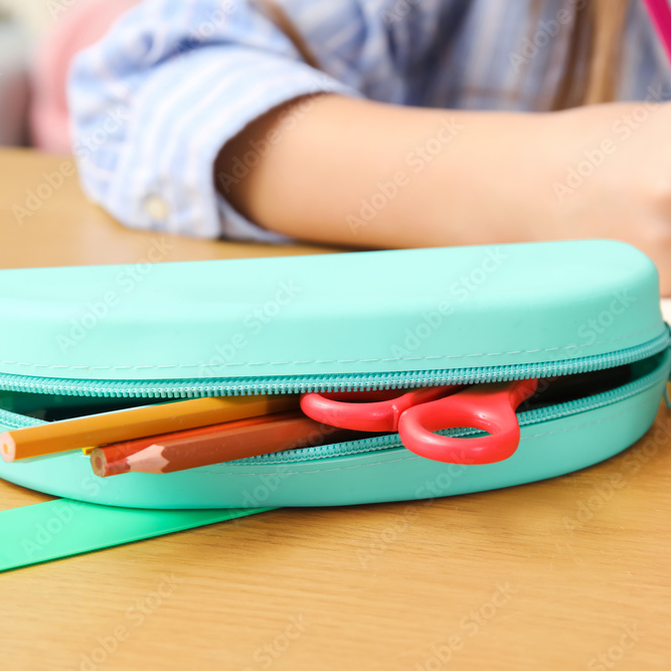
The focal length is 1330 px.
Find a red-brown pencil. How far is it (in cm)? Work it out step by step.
Pixel: (213, 444)
Opposite edges: (91, 462), (354, 432)
Size in the image = √((354 − 91)² + (462 − 432)²) = 265 px
Actual size ≈ 6.7 cm
Depth = focal length × actual size / size in the image = 1330 × 6.7 / 265 = 33.6 cm
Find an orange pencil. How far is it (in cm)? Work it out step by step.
Pixel: (137, 423)
Opposite edges: (0, 447), (298, 396)
Size in the image = √((298 − 0)² + (447 − 396)²) = 302 px
Actual size ≈ 7.6 cm
Depth = focal length × actual size / size in the image = 1330 × 7.6 / 302 = 33.5 cm
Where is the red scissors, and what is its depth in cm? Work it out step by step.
Pixel: (433, 417)
Opposite edges: (300, 407), (517, 424)
Size in the image = √((517 − 300)² + (424 − 407)²) = 218 px
Actual size ≈ 5.6 cm
Depth = focal length × actual size / size in the image = 1330 × 5.6 / 218 = 34.2 cm
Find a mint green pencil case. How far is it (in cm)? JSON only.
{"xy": [312, 351], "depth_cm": 33.9}
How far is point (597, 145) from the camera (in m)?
0.493
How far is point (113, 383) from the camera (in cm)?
34.3
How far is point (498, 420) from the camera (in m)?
0.338
